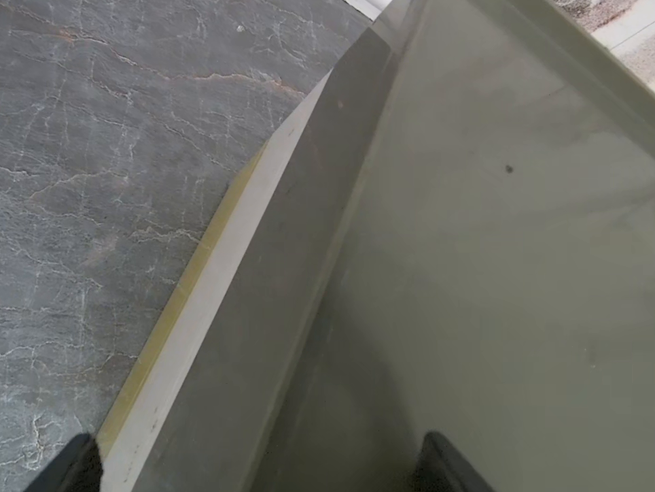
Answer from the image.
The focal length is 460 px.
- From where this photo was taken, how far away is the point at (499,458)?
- 12.2cm.
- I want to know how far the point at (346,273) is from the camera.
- 10.7cm.
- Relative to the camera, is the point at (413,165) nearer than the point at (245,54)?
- Yep.
